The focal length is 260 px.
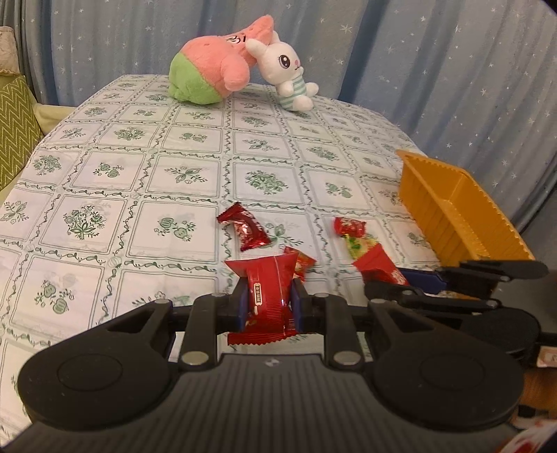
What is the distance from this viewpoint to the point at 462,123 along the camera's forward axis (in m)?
0.710

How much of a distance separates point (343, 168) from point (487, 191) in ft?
3.517

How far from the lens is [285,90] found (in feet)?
1.560

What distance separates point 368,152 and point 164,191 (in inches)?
14.62

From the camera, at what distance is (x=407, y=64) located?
2.099 ft

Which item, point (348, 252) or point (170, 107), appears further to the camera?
point (170, 107)

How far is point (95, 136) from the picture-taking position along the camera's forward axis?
1.023 ft

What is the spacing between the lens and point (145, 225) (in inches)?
9.09

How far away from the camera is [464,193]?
398 millimetres

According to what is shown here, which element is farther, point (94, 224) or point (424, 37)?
point (424, 37)

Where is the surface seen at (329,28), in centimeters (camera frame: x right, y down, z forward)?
(16.3, -53.7, 56.7)

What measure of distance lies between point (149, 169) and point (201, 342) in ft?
0.899

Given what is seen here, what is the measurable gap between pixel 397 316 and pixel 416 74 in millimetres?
914

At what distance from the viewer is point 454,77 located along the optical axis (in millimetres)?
628

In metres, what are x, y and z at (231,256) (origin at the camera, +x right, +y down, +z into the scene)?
(-0.036, 0.032, 0.232)

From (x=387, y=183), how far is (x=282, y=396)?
40.9 centimetres

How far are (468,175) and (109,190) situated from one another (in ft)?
1.933

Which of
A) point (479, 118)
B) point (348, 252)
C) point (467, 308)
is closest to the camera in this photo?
point (467, 308)

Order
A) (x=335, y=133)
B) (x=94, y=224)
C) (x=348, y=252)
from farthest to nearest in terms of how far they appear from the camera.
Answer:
(x=335, y=133) > (x=348, y=252) > (x=94, y=224)

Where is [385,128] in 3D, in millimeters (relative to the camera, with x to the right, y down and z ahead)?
(310, -252, 628)

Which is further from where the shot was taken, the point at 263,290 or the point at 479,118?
the point at 479,118

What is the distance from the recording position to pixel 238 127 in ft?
1.340

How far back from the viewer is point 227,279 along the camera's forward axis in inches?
8.43
